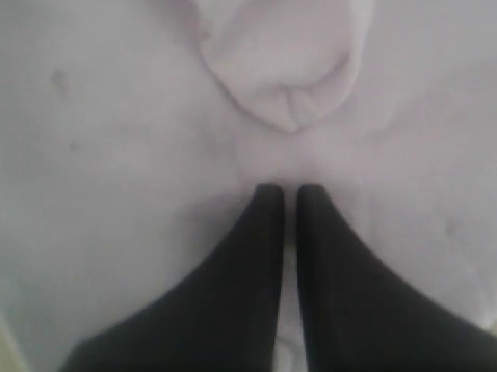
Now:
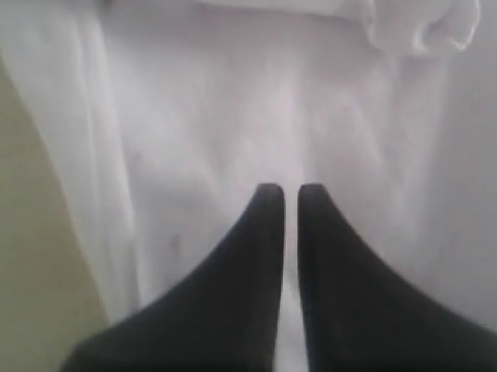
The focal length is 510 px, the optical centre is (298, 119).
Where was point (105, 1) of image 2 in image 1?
out of view
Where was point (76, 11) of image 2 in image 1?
out of view
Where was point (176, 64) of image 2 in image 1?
out of view
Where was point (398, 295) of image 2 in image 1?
on the gripper
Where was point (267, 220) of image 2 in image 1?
on the gripper
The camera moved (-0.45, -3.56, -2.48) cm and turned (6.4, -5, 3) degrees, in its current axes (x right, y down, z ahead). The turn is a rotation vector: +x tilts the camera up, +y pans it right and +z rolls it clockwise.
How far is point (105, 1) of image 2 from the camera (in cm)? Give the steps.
In image 1: out of view, so can't triangulate
Depth by eye ≈ 13.0 cm
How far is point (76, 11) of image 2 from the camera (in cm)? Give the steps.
In image 1: out of view, so can't triangulate
Depth by eye ≈ 12.5 cm
